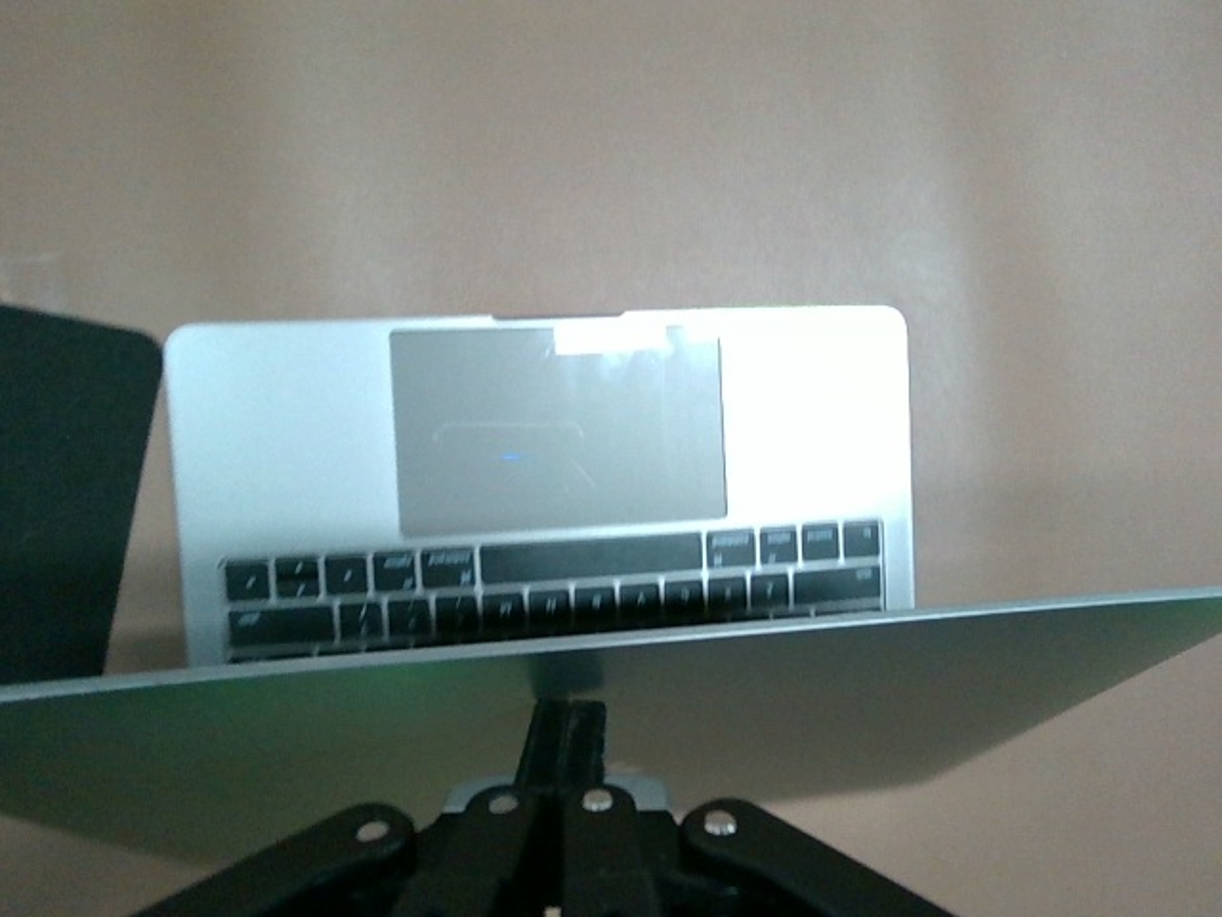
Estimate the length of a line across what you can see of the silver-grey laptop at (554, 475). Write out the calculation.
Actual span ≈ 30.3 cm
Edge pixels: (176, 495), (908, 457)
Apparent span = √((908 - 176)² + (495 - 457)²) = 733 px
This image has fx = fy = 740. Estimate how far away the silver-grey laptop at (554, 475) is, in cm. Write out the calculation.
Distance from the camera = focal length × actual span / apparent span = 740 × 30.3 / 733 = 30.6 cm
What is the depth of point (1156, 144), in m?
0.345
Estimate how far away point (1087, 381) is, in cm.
34.2
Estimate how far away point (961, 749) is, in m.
0.336
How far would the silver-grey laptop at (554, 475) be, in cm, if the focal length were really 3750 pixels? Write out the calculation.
Distance from the camera = focal length × actual span / apparent span = 3750 × 30.3 / 733 = 155.0 cm
